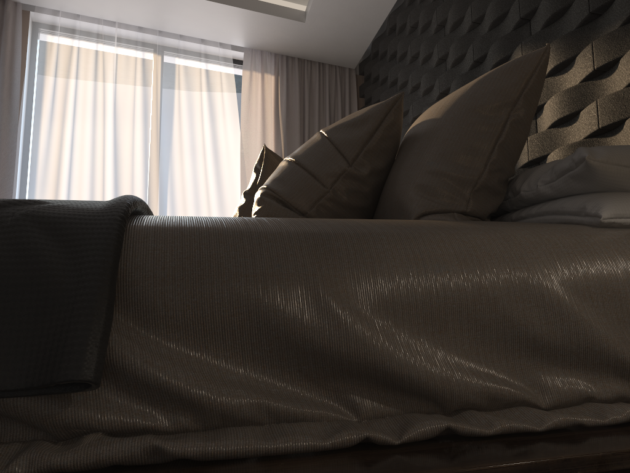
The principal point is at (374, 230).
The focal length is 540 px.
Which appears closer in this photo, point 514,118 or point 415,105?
point 514,118

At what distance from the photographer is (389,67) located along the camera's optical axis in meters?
3.87

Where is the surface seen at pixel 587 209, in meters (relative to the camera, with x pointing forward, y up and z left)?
(1.09, 0.04, -0.43)

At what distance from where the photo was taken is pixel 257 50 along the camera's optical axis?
435cm

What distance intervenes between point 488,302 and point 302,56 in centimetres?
402

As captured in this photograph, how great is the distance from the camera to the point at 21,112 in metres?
3.55

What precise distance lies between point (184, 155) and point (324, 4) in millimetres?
1488

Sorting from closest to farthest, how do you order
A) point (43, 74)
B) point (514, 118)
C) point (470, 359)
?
point (470, 359) < point (514, 118) < point (43, 74)

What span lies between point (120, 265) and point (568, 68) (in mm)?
1733

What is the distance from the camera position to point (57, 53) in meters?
3.69

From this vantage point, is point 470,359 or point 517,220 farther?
point 517,220

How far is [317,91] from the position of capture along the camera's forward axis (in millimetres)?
4505

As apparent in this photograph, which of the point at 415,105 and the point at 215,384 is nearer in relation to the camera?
the point at 215,384

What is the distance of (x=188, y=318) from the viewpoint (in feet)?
2.31

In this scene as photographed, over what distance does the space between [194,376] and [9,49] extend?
383 cm

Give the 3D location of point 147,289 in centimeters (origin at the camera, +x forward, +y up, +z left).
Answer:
(70, -8, 29)

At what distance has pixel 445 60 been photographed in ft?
9.86

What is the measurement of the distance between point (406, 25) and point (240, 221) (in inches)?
119

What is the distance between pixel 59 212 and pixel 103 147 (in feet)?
11.2

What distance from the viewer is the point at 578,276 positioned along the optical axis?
887mm

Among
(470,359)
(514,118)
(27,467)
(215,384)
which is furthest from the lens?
(514,118)

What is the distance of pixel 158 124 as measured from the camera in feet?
13.0

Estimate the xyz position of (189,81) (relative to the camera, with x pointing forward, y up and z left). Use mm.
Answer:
(4082, 1126, 1392)
